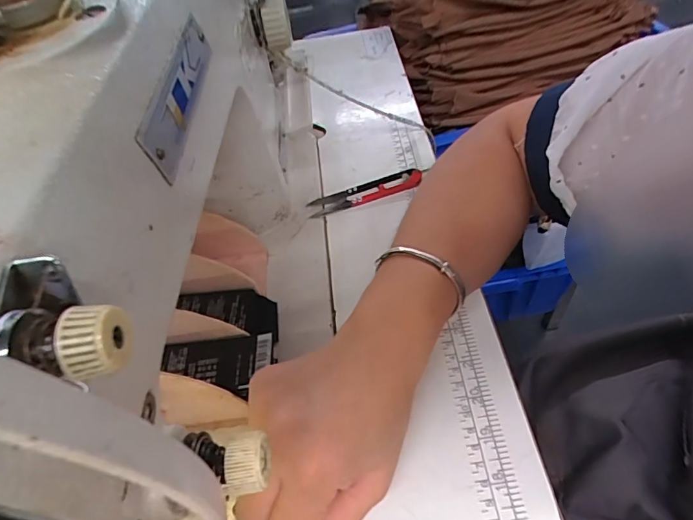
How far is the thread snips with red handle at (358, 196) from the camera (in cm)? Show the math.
Endpoints: (310, 216), (422, 178)
Real span ≈ 10.7 cm
Apparent span = √((422 - 310)² + (216 - 178)²) = 118 px
Focal length ≈ 460 px
Distance = focal length · real span / apparent span = 460 · 10.7 / 118 = 41.7 cm
